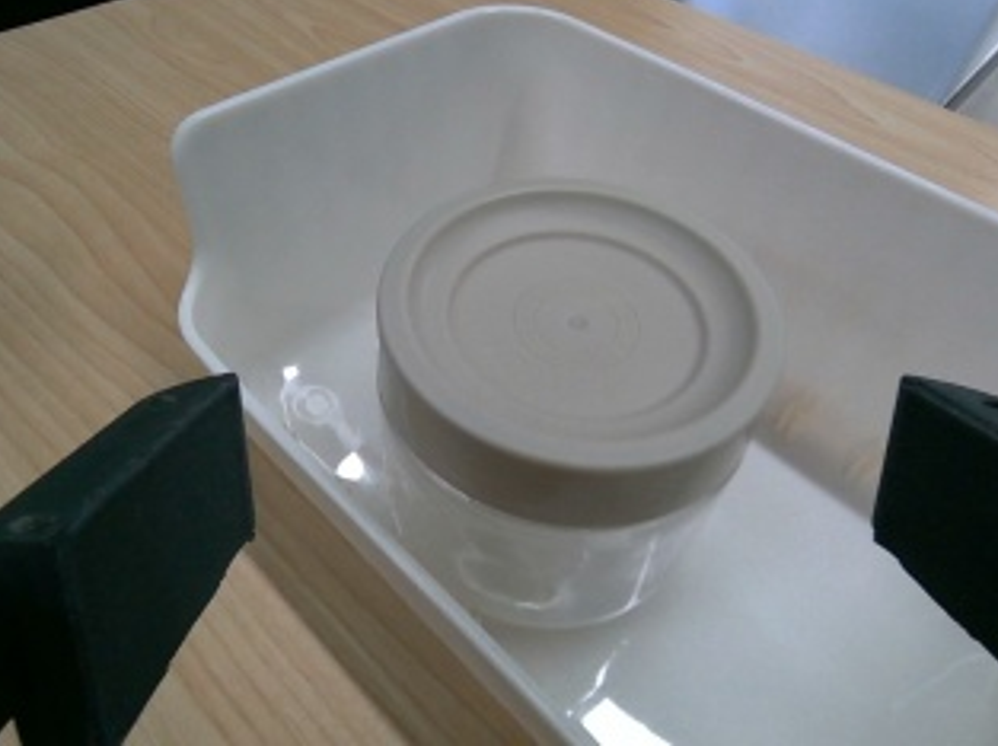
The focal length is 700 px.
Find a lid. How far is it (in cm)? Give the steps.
Location: (581, 342)
Opposite edges: (384, 353), (779, 353)
Apparent size = 779 - 384 = 395 px
Real size ≈ 7.2 cm
Depth = focal length · real size / apparent size = 700 · 7.2 / 395 = 12.8 cm
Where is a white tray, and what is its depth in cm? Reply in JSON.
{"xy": [789, 648], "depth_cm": 18.0}
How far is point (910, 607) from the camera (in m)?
0.188
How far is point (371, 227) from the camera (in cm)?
23.0
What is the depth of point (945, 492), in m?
0.080
